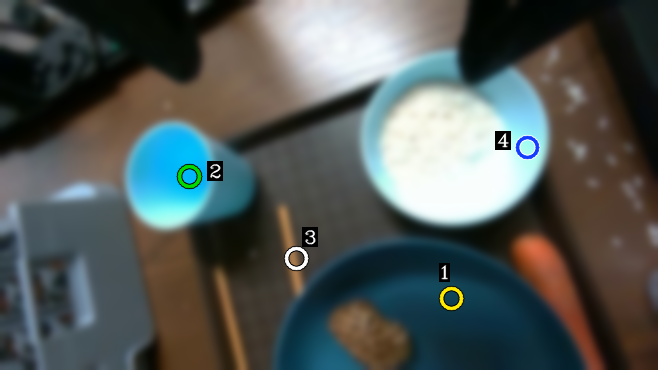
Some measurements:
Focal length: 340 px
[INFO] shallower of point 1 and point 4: Point 4.
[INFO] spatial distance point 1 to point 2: 9 inches.
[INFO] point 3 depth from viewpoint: 12 inches.
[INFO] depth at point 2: 11 inches.
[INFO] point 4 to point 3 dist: 8 inches.
